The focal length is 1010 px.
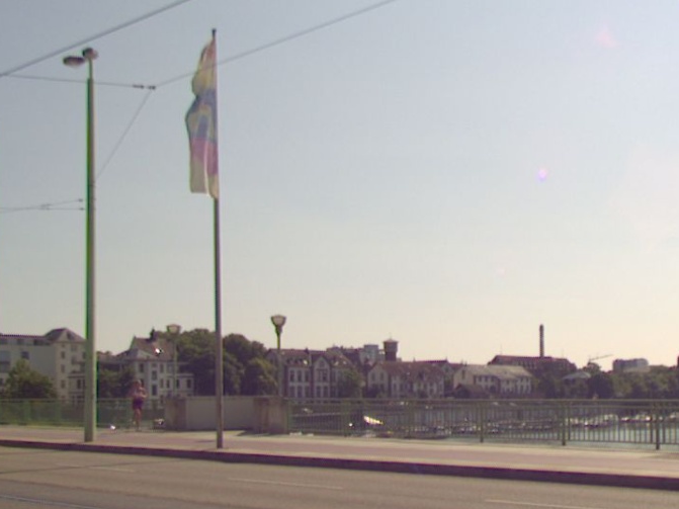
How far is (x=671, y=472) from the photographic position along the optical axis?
52.8ft

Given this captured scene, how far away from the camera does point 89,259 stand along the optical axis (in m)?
29.3

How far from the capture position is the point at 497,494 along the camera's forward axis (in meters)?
14.7

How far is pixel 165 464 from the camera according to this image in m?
23.3

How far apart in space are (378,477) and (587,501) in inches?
233

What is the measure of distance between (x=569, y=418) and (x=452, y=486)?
7269 millimetres

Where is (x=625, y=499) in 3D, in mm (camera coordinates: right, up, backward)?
(4018, -3323, -13616)

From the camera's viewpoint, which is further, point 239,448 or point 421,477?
point 239,448

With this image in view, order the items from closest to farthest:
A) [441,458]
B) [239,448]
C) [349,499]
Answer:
[349,499] → [441,458] → [239,448]

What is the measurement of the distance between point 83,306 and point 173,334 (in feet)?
18.0

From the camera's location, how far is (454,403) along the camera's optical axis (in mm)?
25121

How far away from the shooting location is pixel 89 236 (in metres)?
29.4

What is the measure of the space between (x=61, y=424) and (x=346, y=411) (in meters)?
15.7

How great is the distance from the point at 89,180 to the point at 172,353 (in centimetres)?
697

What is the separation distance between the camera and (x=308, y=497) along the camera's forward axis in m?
14.5

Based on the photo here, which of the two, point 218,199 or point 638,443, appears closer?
point 638,443

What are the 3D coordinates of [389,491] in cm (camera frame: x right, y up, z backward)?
(77, -358, -1540)

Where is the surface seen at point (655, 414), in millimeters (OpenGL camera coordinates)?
(6736, -3287, -20760)

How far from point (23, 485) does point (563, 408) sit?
11716 mm

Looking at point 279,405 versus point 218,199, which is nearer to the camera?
point 218,199

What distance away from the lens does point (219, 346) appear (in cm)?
2461

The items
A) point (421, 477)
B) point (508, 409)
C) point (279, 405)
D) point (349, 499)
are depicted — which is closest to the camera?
point (349, 499)

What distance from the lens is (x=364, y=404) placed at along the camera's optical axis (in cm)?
2739
